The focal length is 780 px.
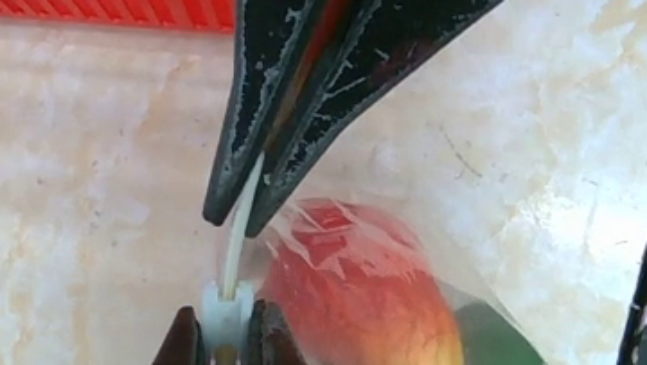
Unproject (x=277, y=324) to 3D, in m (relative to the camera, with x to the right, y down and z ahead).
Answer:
(-0.008, 0.025, 0.136)

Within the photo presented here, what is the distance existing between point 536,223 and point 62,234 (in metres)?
0.24

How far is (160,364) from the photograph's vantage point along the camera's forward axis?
4.35 inches

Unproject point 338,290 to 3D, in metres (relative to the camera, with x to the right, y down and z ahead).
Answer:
(0.004, 0.036, 0.258)

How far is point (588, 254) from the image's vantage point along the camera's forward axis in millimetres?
386

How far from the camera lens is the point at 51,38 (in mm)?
435

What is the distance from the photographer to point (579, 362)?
37.1 centimetres

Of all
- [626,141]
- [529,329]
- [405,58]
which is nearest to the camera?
[405,58]

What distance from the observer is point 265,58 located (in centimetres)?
12.1

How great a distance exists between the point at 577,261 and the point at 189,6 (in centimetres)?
22.7

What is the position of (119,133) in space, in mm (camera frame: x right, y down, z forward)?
(-112, -26, 416)

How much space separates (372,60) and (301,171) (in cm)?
3.0

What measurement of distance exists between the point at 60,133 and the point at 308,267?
217mm

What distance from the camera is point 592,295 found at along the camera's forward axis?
0.38 meters

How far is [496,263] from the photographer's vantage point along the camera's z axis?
1.268 ft

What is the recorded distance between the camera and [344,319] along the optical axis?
25.4cm

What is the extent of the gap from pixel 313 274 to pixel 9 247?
0.21 metres

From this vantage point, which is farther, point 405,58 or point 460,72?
point 460,72

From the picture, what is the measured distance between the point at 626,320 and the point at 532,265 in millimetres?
48

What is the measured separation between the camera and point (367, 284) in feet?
0.85

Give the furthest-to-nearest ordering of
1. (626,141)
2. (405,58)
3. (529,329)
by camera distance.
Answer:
(626,141) → (529,329) → (405,58)

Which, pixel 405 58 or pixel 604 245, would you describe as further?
pixel 604 245

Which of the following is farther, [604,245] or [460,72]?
[460,72]
